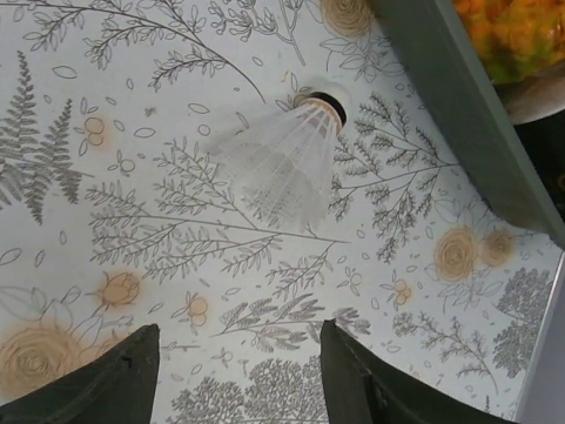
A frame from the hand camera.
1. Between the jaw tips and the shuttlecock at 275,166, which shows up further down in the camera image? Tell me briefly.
The jaw tips are further down in the camera image.
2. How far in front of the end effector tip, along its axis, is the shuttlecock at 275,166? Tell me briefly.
13.7 centimeters or so.
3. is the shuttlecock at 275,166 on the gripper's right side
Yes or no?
Yes
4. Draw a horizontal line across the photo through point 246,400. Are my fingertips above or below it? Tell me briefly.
The fingertips appear above point 246,400 in the photo.
